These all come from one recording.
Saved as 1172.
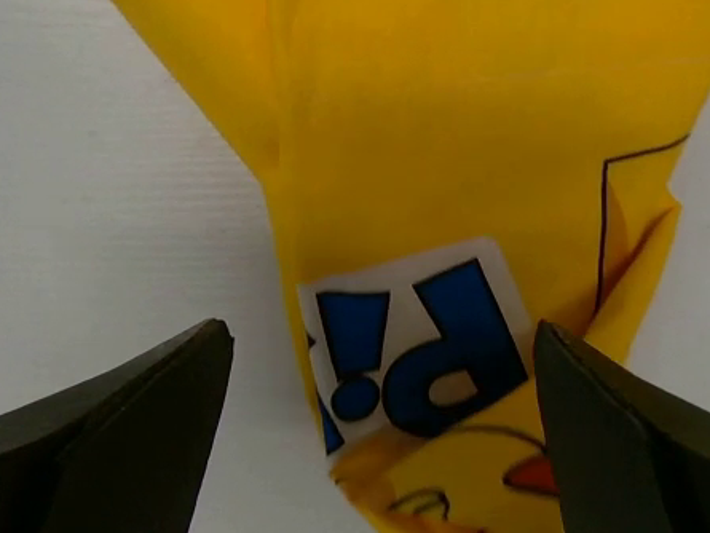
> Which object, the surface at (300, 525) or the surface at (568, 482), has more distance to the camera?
The surface at (300, 525) is the more distant one.
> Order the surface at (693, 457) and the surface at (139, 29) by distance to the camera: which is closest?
Pretty sure it's the surface at (693, 457).
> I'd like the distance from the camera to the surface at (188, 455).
Its depth is about 0.125m.
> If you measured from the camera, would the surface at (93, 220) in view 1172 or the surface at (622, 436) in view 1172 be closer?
The surface at (622, 436) in view 1172 is nearer.
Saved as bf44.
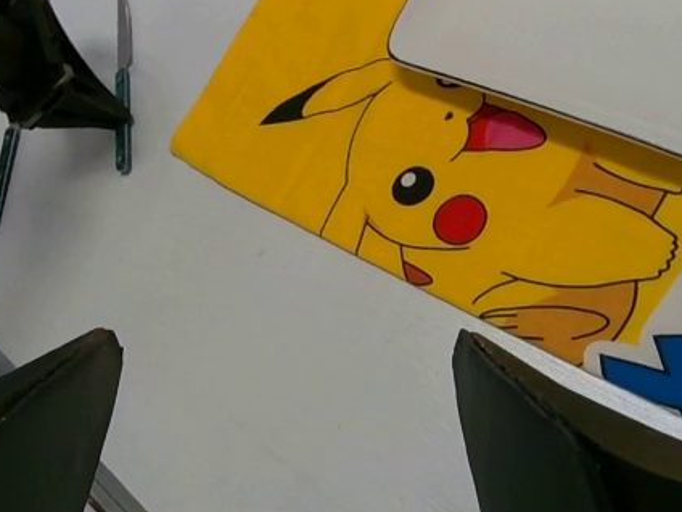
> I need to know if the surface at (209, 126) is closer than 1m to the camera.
yep
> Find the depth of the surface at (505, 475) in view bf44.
0.112m from the camera.
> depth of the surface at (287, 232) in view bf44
About 0.472m.
